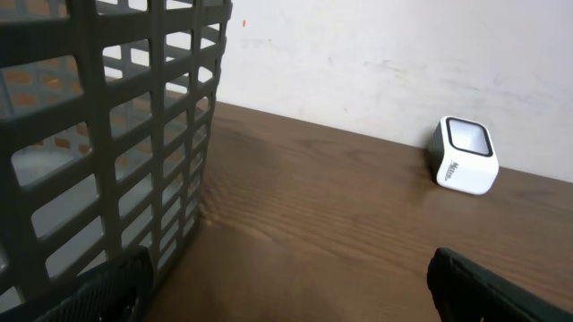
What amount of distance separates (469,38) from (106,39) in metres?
0.582

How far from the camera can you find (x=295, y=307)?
25.8cm

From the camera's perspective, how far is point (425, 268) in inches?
12.76

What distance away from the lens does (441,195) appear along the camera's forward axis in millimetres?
458

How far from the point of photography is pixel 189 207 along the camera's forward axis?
0.244 m

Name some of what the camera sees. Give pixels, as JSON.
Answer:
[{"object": "large grey mesh basket", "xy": [117, 134]}]

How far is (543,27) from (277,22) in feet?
1.488

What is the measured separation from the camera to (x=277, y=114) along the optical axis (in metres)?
0.625

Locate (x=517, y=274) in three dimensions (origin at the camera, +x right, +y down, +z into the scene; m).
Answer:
(0.274, 0.136, 0.345)

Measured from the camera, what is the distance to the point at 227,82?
0.605 metres

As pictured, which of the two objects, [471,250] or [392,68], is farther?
[392,68]

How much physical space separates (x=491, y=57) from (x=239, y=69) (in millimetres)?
468

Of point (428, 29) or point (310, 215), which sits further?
point (428, 29)

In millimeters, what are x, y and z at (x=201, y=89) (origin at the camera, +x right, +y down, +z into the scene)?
(-56, -46, 187)

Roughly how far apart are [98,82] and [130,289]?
70 mm

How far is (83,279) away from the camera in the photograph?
7.1 cm

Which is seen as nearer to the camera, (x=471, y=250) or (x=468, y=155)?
(x=471, y=250)

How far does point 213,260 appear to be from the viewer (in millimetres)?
282
